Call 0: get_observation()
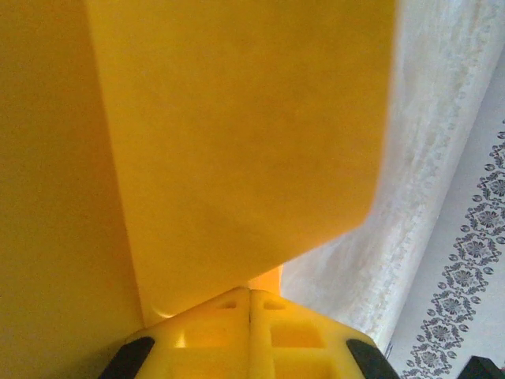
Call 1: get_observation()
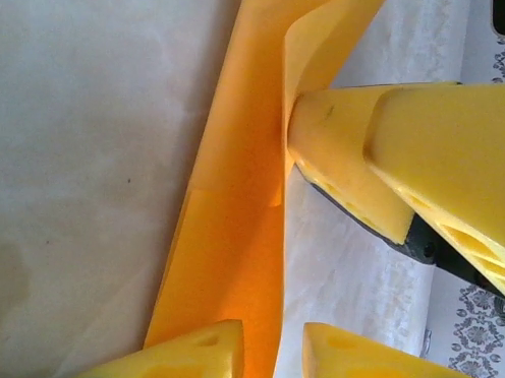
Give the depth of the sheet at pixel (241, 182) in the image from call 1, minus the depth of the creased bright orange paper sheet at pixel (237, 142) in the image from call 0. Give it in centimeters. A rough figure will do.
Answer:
3 centimeters
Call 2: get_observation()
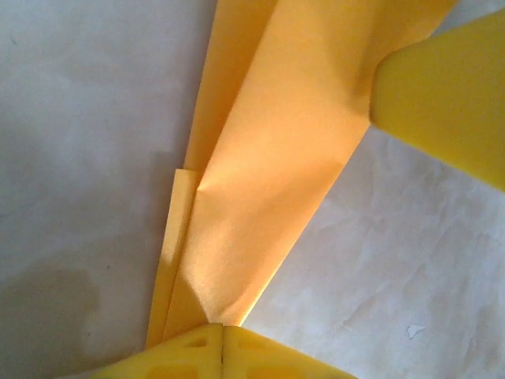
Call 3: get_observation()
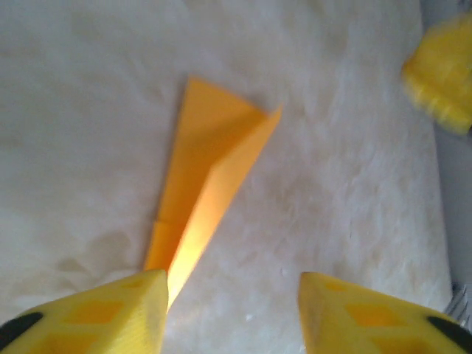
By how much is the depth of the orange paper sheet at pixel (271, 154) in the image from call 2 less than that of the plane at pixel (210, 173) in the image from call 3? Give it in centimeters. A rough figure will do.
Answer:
12 centimeters
